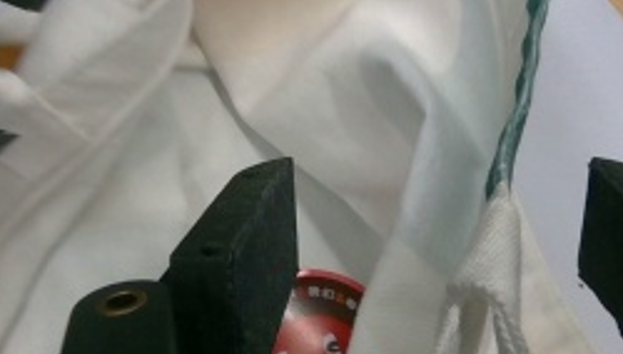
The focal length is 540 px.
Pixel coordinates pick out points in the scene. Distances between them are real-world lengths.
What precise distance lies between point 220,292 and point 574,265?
0.816ft

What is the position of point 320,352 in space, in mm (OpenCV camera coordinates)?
(3, 55, 171)

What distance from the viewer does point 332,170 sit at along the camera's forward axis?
0.251m

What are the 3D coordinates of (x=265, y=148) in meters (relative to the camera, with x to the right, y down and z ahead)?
(-0.020, -0.014, 0.260)

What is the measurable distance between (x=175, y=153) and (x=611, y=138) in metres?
0.245

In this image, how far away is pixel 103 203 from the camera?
22.7 cm

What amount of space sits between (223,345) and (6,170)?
0.160 m

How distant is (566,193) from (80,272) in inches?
9.40

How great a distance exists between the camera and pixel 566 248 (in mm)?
271

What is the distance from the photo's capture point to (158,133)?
0.238 meters

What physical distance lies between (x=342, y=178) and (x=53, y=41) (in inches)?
4.86

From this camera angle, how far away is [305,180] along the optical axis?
263mm

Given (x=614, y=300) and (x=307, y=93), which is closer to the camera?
(x=614, y=300)

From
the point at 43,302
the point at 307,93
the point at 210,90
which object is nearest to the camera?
the point at 43,302

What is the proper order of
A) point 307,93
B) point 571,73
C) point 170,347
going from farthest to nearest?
point 571,73
point 307,93
point 170,347

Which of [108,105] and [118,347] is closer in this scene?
[118,347]

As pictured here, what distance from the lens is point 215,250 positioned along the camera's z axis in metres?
0.074

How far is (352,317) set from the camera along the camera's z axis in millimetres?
177

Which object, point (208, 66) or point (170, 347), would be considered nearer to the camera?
point (170, 347)

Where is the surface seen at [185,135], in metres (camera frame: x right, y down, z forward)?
(-0.055, -0.019, 0.252)

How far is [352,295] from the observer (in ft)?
0.592

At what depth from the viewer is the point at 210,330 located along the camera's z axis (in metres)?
0.073
